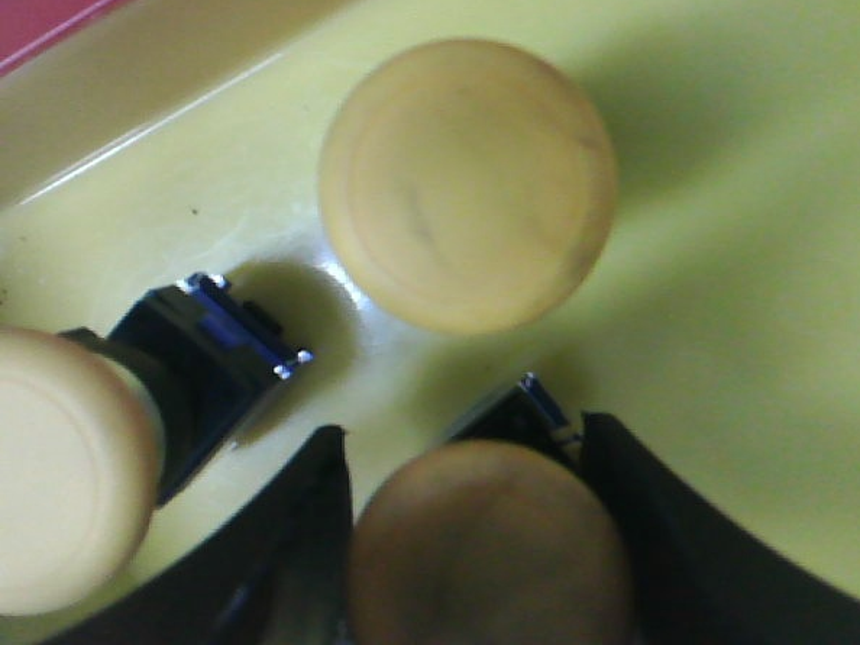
The yellow tray at pixel (747,319) lies ahead of the gripper tips, along the gripper axis, by 5 cm.
Relative to my fingers, the yellow tray at pixel (747,319) is on my right.
